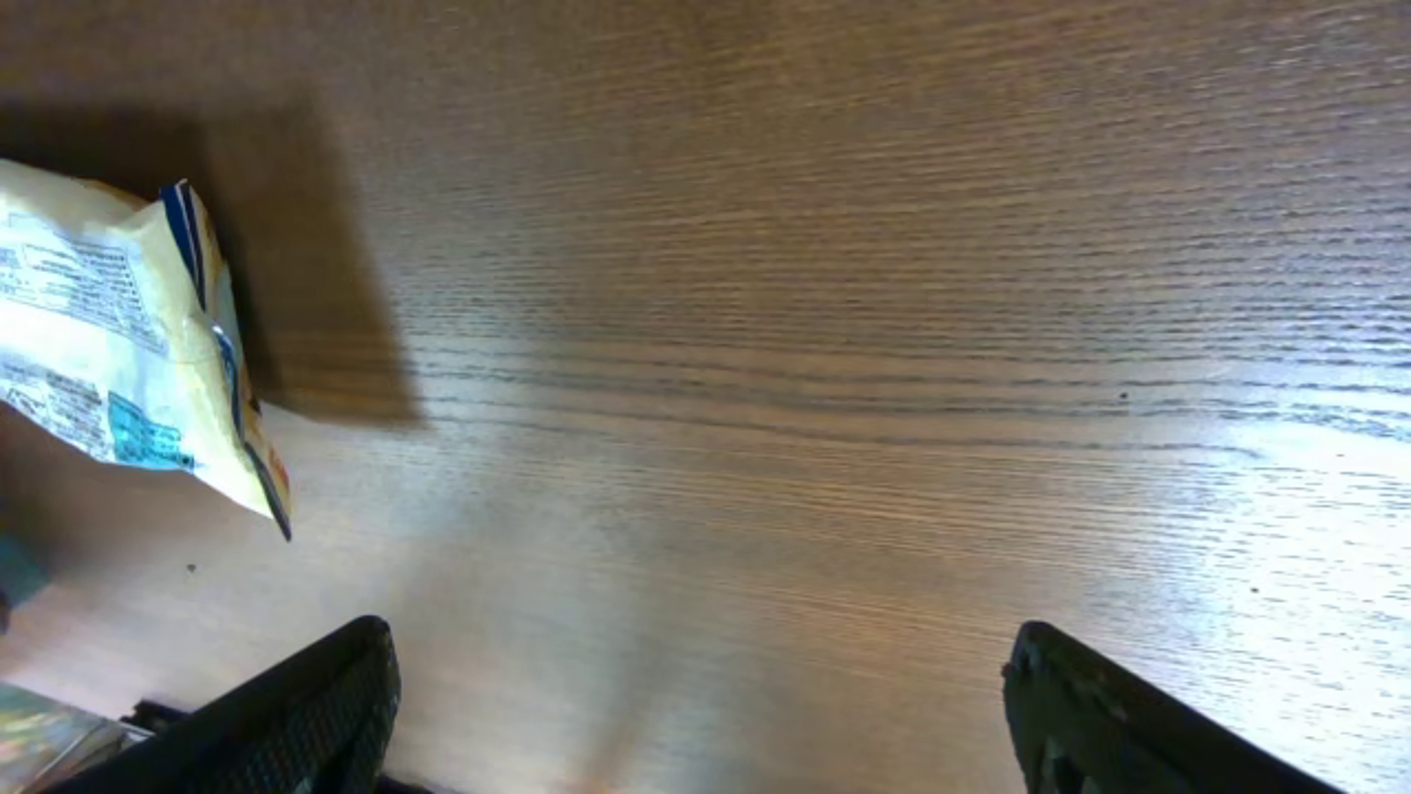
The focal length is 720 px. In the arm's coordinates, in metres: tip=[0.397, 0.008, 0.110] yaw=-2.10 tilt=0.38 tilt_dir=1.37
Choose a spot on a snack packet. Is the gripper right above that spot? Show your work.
Snack packet: pixel (124, 376)
Spot straight below the gripper: (861, 311)
Offset right in the image ≈ -0.260 m
Offset up in the image ≈ -0.054 m
Image right, in the arm's axes = (cos(yaw), sin(yaw)) = (cos(-2.10), sin(-2.10)) = (-0.505, -0.863)
Image up, in the arm's axes = (-sin(yaw), cos(yaw)) = (0.863, -0.505)
Move = offset right * image right + offset up * image up = -0.260 * (-0.505, -0.863) + (-0.054) * (0.863, -0.505) = (0.085, 0.252) m
New position = tip + move = (0.397, 0.008) + (0.085, 0.252) = (0.482, 0.260) m
Length of the move = sqrt(0.085^2 + 0.252^2) = 0.266 m
Lined up (within 0.02 m)? 0.266 >= 0.02, so no
